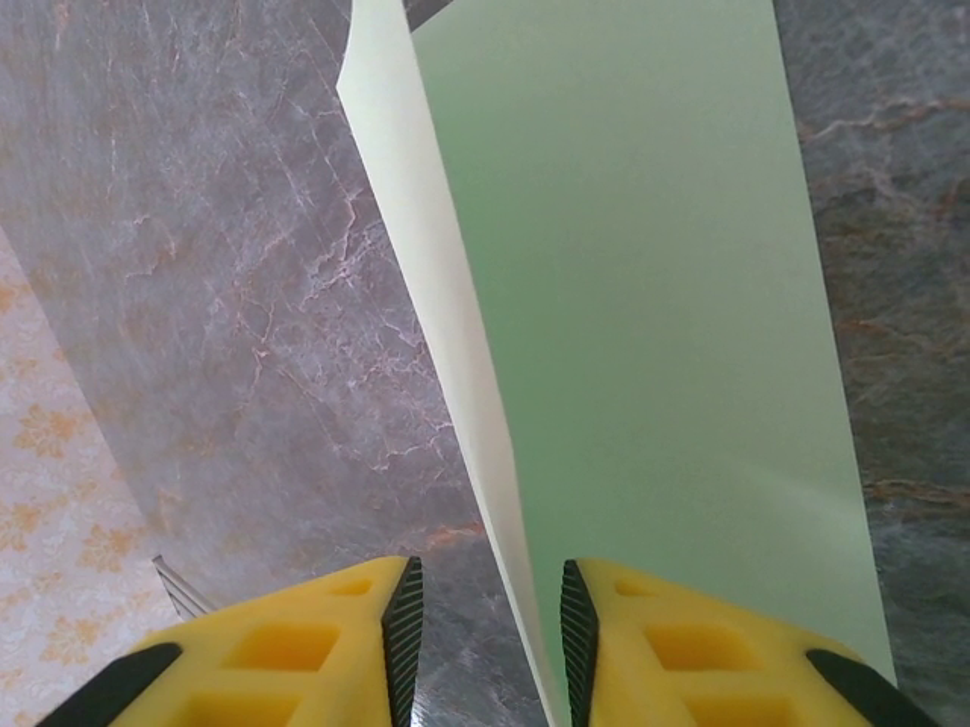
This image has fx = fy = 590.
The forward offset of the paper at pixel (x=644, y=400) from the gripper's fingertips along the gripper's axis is 3.0 centimetres.
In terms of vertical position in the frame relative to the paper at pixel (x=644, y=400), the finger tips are further down.
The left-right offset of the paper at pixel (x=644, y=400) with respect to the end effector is 2.9 centimetres to the right.
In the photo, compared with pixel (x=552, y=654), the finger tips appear higher.
